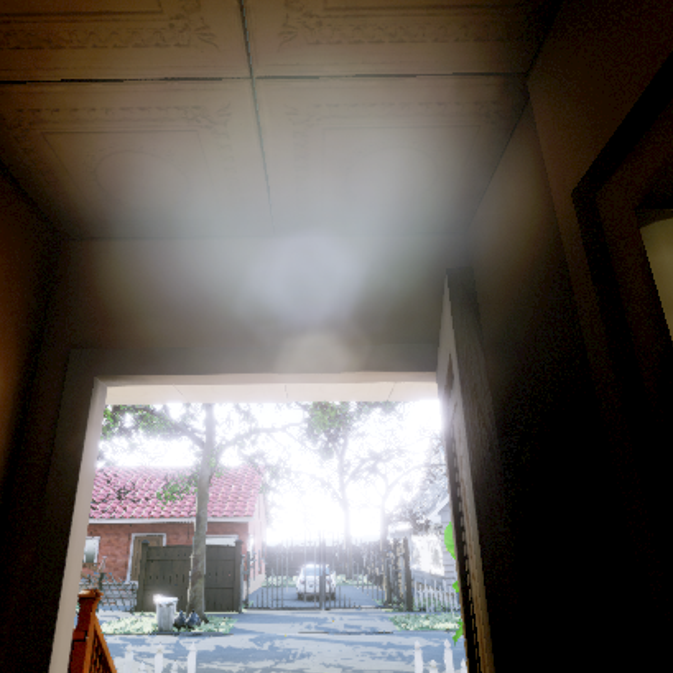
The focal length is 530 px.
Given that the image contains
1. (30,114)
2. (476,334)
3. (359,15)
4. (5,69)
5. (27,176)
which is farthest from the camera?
(27,176)

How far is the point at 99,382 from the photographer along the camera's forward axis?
2223 mm

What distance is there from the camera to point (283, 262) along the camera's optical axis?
2416 millimetres

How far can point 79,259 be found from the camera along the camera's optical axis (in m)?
2.39

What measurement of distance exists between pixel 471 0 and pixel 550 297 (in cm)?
86

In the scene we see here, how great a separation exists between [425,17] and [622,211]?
0.77m

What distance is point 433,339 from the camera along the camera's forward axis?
2.30 meters

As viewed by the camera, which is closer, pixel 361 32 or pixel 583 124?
pixel 583 124

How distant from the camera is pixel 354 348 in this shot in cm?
226

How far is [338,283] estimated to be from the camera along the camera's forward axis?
238cm

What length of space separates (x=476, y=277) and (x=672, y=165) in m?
1.30

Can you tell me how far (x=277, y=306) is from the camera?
233 centimetres

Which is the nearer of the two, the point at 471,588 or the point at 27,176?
the point at 471,588

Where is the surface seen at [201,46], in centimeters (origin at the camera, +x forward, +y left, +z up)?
(152, 40, 86)

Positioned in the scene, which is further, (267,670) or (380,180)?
(267,670)

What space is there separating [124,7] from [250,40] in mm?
350

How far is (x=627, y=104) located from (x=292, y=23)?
0.90 m

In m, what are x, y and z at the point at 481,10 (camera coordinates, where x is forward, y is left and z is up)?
(1.46, -0.40, 0.90)

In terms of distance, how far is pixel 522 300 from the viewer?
1.84 metres

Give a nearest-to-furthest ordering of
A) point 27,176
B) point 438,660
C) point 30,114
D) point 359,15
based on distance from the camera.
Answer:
point 359,15, point 30,114, point 27,176, point 438,660

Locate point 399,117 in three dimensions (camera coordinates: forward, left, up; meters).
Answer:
(1.82, -0.21, 0.76)

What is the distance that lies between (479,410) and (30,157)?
184 cm

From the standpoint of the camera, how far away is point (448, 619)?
1816 cm
